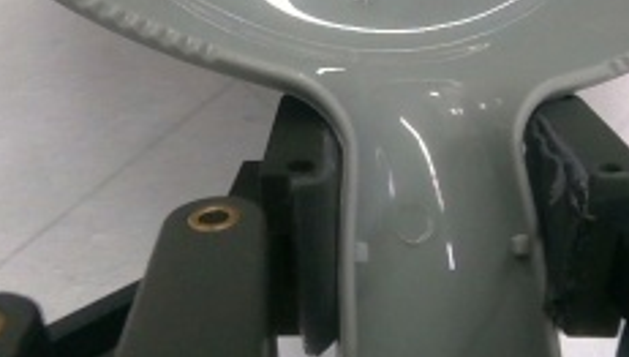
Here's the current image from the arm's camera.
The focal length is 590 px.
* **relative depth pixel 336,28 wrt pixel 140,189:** -38 mm
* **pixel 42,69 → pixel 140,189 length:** 43 mm
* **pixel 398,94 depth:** 100 mm
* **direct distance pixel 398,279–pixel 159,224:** 82 mm
